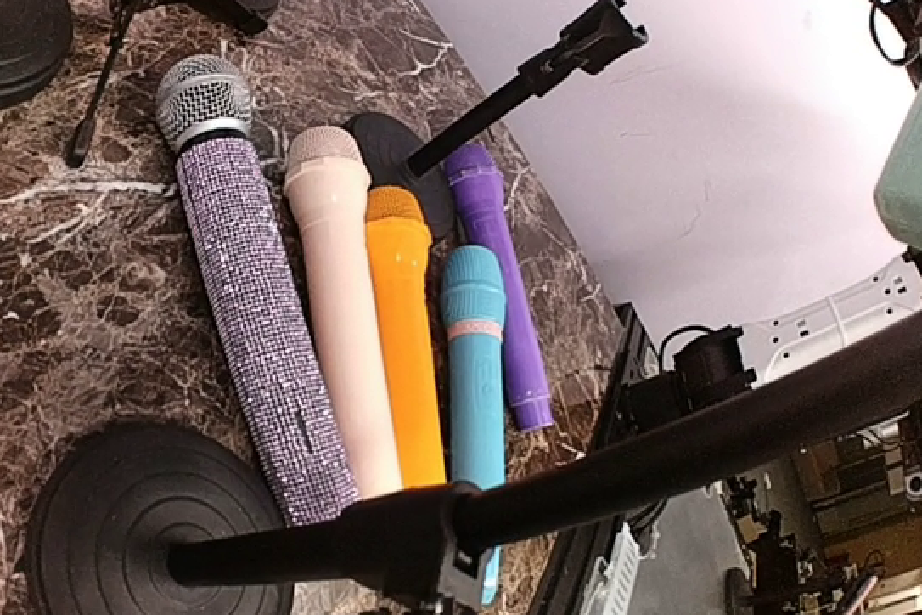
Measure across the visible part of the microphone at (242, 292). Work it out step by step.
True span ≈ 3.7 cm
Edge pixels: (210, 301), (292, 279)
Span in the image = sqrt((292 - 210)^2 + (301 - 279)^2) = 85 px
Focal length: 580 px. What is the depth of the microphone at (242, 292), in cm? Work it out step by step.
Distance = focal length * true span / span in the image = 580 * 3.7 / 85 = 25.2 cm
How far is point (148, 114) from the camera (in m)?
0.28
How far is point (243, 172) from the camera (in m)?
0.25
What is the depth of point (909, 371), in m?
0.06
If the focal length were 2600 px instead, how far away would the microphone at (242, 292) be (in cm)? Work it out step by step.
Distance = focal length * true span / span in the image = 2600 * 3.7 / 85 = 113.2 cm
